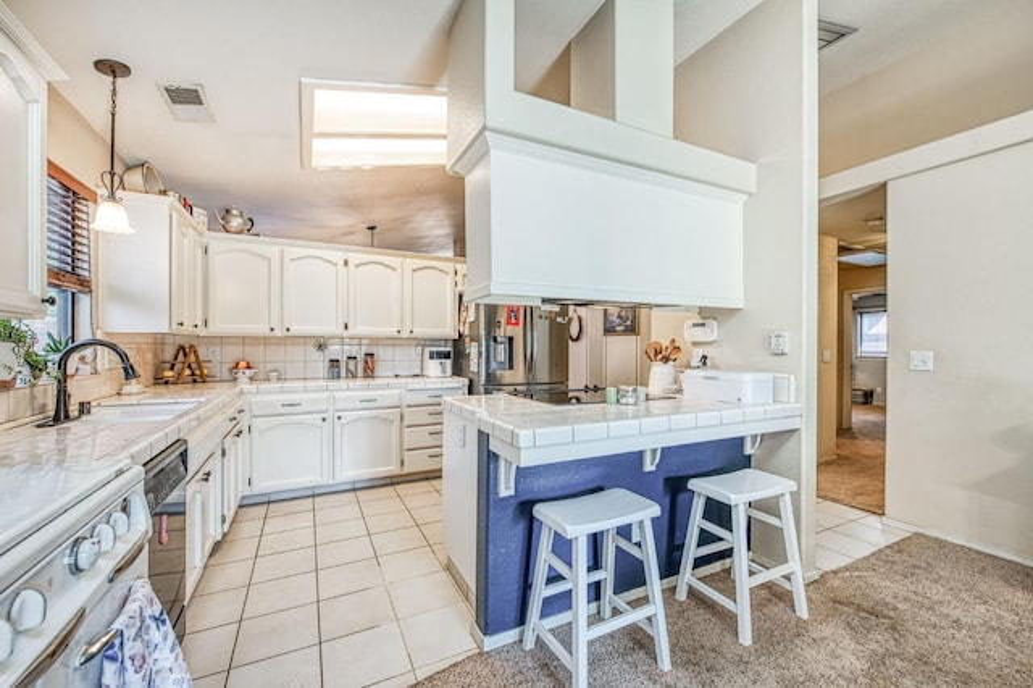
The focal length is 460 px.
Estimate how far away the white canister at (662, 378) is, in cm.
269.9
